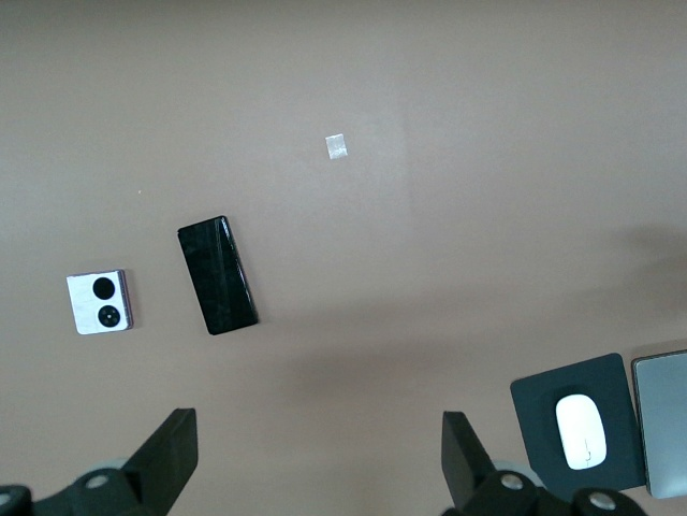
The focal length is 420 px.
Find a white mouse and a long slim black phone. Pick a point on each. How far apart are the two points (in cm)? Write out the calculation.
White mouse: pixel (581, 427), depth ≈ 57.4 cm
Long slim black phone: pixel (220, 284), depth ≈ 57.6 cm
Difference in the image plane ≈ 54.0 cm
Depth difference = 57.6 − 57.4 = 0.2 cm
Straight-line distance = √(difference in the image plane² + depth difference²) = √(54.0² + 0.2²) = 54.0 cm
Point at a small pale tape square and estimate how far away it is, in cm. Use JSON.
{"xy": [335, 142], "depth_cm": 55.8}
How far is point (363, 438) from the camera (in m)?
0.604
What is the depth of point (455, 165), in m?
0.558
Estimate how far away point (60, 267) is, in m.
0.586
